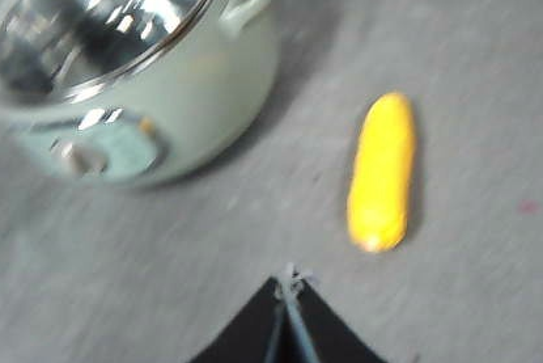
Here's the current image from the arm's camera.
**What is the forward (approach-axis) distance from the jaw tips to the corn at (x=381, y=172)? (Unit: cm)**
27.7 cm

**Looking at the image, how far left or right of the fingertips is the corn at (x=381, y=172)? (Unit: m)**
0.065 m to the right

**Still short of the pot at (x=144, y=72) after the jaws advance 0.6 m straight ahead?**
No

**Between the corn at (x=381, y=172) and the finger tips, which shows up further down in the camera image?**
The finger tips

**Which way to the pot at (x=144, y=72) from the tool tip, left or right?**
Left

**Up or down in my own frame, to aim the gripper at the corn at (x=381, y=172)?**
Down

